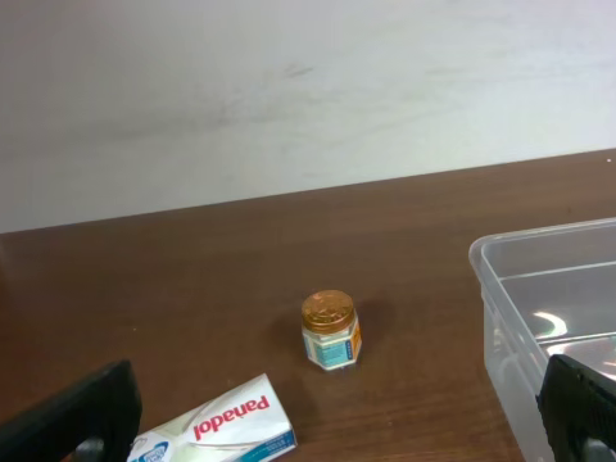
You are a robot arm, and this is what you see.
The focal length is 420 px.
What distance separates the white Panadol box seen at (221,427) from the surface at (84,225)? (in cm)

53.1 centimeters

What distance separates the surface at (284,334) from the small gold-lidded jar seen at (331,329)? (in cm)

8.0 centimeters

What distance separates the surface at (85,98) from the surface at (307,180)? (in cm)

32.7 centimeters

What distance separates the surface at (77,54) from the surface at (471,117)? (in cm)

54.6 centimeters

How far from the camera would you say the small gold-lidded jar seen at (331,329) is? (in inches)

12.0 inches

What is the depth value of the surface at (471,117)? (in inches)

23.1 inches

